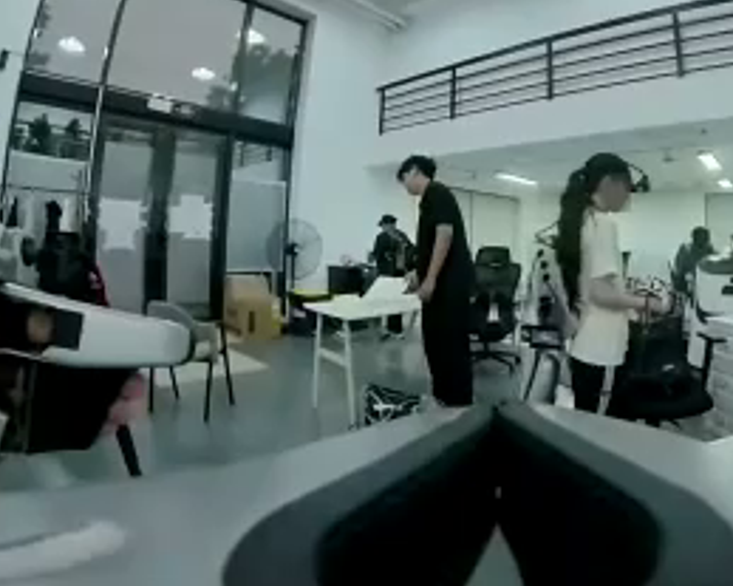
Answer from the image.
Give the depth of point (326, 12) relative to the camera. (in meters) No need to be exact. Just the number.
5.39

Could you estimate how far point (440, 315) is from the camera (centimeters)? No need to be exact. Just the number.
248

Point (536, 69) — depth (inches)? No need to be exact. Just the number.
162

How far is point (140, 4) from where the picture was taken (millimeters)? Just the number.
4333

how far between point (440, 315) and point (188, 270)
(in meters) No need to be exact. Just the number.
3.72

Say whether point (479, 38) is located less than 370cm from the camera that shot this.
no

